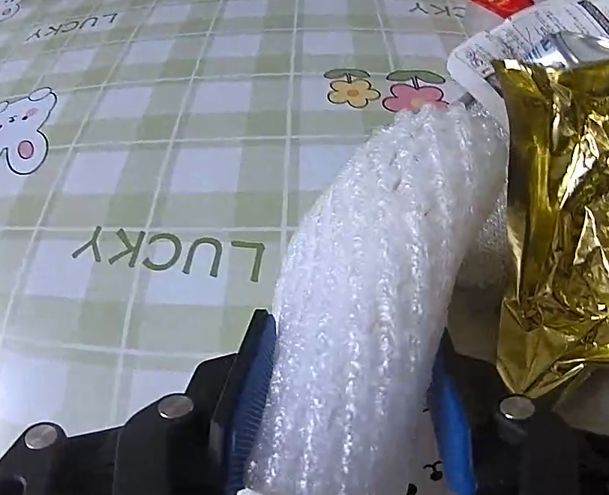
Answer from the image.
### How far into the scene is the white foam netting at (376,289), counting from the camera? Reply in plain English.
Somewhere near 10.6cm.

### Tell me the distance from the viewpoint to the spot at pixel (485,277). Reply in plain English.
That's 17.7cm.

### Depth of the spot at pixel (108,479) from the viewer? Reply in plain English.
Close to 7.0cm.

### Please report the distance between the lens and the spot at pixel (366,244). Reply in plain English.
11.5cm, roughly.

